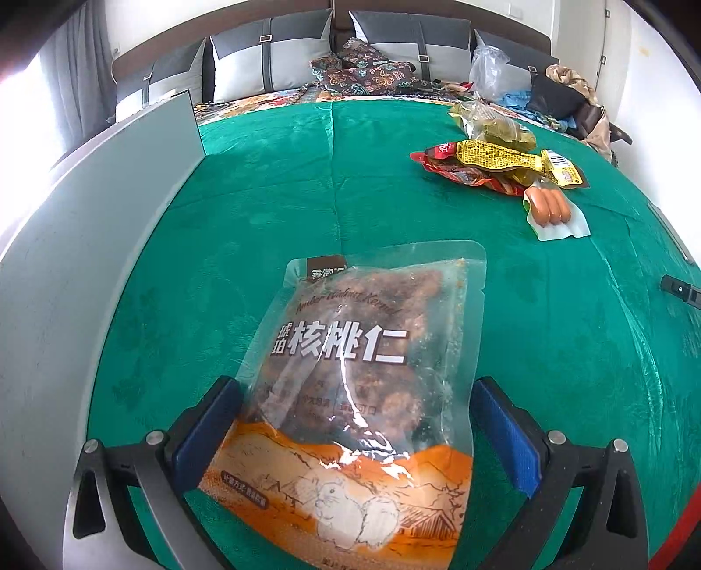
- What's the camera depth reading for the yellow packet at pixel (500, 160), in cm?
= 20.1
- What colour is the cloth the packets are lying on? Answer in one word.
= Green
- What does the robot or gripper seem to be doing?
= Picking up or placing a snack bag
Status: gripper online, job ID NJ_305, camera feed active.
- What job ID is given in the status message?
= NJ_305
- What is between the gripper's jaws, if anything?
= A clear and orange snack bag with Chinese writing on it is between the jaws.
